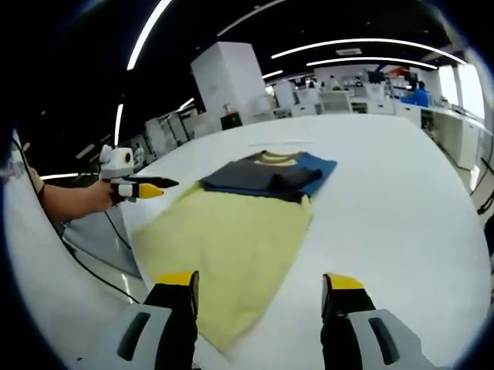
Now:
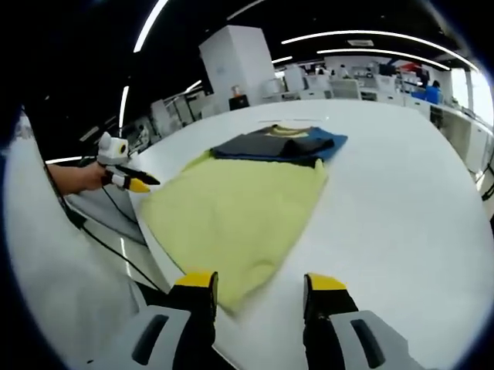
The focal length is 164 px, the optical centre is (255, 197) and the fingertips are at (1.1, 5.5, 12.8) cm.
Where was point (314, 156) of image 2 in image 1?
[300, 191]
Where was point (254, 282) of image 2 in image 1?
[241, 326]
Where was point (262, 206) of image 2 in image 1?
[248, 249]
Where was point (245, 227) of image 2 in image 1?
[233, 270]
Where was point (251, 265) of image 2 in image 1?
[238, 309]
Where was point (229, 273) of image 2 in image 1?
[218, 315]
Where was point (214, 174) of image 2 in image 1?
[203, 209]
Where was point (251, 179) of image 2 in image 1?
[238, 218]
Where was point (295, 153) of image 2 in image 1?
[281, 187]
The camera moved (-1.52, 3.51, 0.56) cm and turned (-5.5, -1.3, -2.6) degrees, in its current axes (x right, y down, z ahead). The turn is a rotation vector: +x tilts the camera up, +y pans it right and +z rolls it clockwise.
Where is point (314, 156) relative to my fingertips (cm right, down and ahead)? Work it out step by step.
In image 1: (300, 191)
Lens distortion: too large to triangulate
Estimated depth ~ 24.6 cm
Right of the camera ~ 9.5 cm
Down from the camera ~ -6.7 cm
Offset = (right, down, depth) - fingertips = (9.5, -6.7, 24.6) - (1.1, 5.5, 12.8) = (8.4, -12.2, 11.8) cm
Would the fingertips close on that exact spot? no
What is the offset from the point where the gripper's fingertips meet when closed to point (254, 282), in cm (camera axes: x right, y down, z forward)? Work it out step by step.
In image 1: (241, 326)
Lens distortion: too large to triangulate
Estimated depth ~ 12.1 cm
Right of the camera ~ -0.1 cm
Down from the camera ~ 7.0 cm
Offset = (right, down, depth) - fingertips = (-0.1, 7.0, 12.1) - (1.1, 5.5, 12.8) = (-1.2, 1.5, -0.7) cm
Would the fingertips close on that exact spot? maybe
